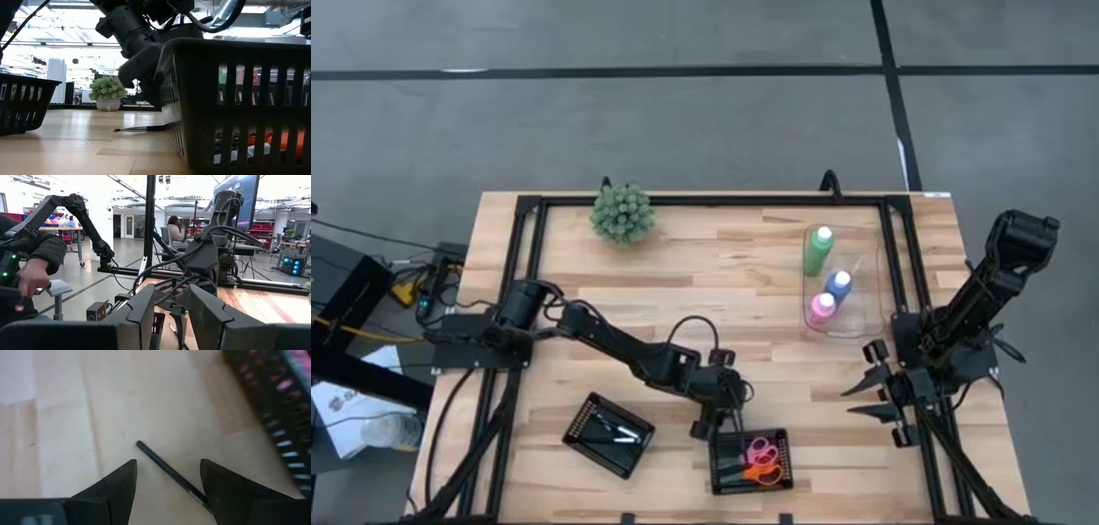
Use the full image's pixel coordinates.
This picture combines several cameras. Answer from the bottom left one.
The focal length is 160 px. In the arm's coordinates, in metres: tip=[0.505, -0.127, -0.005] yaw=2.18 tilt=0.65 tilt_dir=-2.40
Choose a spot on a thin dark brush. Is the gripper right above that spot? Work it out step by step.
Thin dark brush: at (170, 471)
Where the gripper would land: (170, 466)
Error right in the image ≈ -0.001 m
Error up in the image ≈ -0.004 m
Image right, in the arm's axes = (cos(yaw), sin(yaw)) = (cos(2.18), sin(2.18)) = (-0.572, 0.820)
Image up, in the arm's axes = (-sin(yaw), cos(yaw)) = (-0.820, -0.572)
Move = error right × image right + error up × image up = -0.001 × (-0.572, 0.820) + (-0.004) × (-0.820, -0.572) = (0.004, 0.001) m
New position = tip + move = (0.505, -0.127) + (0.004, 0.001) = (0.509, -0.126) m
Distance to move = √(0.004² + 0.001²) = 0.004 m
Lined up (within 0.02 m)? 0.004 < 0.02, so yes
